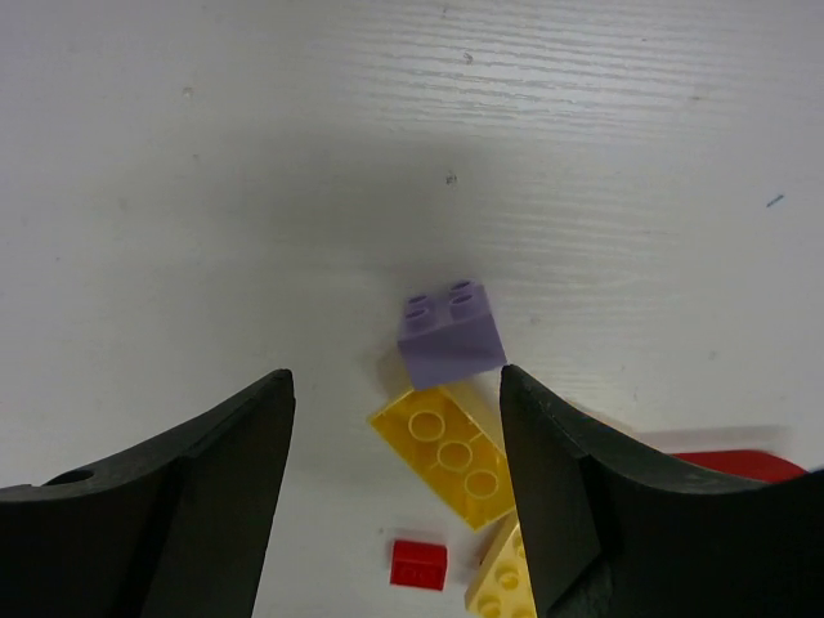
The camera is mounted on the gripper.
(1) Real-world size check: the small red lego at (419, 563) or the pale purple lego at (447, 335), which is smaller?
A) the small red lego B) the pale purple lego
Solution: A) the small red lego
(2) The spot occupied by the small red lego at (419, 563) is where the yellow lego at (444, 431) needs to end up; what move in the camera's left/right, up/down and forward/back directions gets it there?
A) left by 0.9 centimeters, then down by 6.7 centimeters, then forward by 3.9 centimeters B) left by 0.9 centimeters, then up by 6.7 centimeters, then forward by 3.9 centimeters
Solution: A) left by 0.9 centimeters, then down by 6.7 centimeters, then forward by 3.9 centimeters
